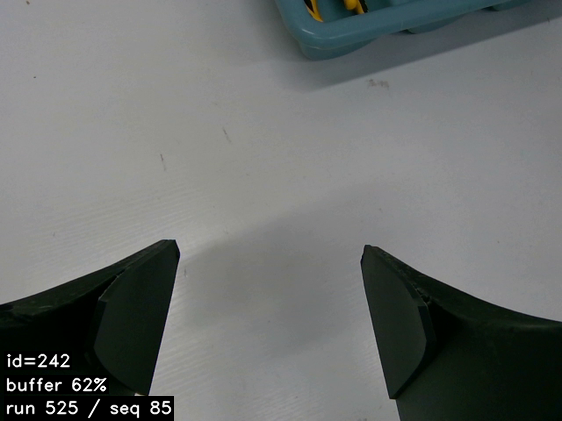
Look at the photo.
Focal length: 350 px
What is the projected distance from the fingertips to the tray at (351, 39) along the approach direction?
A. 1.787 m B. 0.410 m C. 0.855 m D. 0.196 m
D
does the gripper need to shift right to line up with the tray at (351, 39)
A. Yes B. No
A
